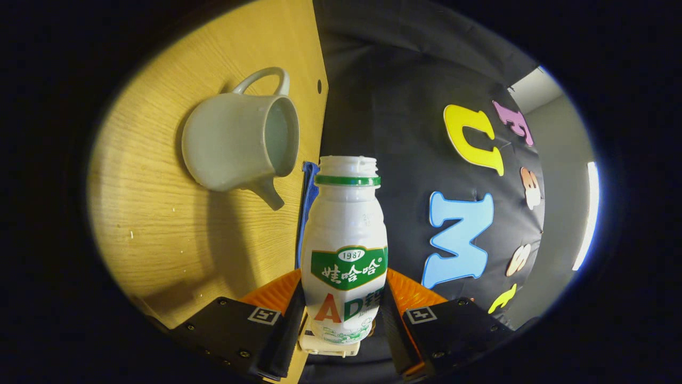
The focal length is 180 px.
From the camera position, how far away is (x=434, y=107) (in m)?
0.481

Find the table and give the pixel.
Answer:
[160, 224]

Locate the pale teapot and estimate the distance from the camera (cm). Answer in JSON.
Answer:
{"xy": [240, 141], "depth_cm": 7.7}

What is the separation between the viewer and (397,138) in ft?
1.670

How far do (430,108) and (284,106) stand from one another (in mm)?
602

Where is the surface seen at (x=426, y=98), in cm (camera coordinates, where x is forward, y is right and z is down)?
(47.6, 31.1, -40.7)

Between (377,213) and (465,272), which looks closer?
(377,213)

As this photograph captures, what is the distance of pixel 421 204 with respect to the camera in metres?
0.482

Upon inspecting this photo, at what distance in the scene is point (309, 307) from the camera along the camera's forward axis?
4.03 inches

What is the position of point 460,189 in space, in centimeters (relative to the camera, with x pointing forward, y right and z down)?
(47.1, 39.3, -2.8)

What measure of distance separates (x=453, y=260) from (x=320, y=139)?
0.634 meters

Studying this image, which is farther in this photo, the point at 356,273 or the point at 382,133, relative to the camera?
the point at 382,133

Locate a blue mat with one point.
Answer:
(308, 206)

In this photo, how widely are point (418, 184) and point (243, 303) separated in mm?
525

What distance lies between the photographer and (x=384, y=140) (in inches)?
20.24

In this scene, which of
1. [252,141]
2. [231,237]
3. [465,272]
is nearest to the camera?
[252,141]

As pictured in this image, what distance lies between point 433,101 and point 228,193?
688 millimetres

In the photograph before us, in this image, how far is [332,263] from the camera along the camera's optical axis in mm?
87

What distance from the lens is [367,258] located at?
3.50 inches

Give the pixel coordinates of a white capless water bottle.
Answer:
[347,240]

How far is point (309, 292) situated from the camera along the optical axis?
9.9cm
